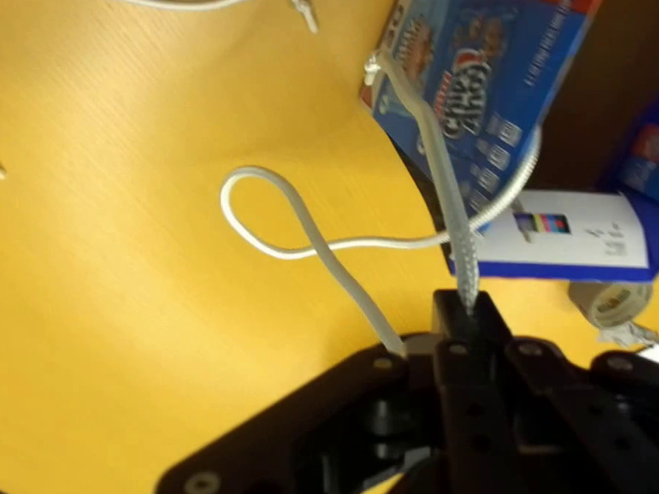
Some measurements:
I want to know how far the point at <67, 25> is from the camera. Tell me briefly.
Around 16.1 in.

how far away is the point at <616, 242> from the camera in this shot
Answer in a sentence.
The depth is 14.2 in.

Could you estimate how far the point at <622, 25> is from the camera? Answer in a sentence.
The camera is 17.0 in from the point at <622, 25>.

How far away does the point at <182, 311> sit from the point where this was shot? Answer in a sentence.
I'd say 22.9 in.

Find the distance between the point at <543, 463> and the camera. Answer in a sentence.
The point at <543, 463> sits about 3.6 in away.

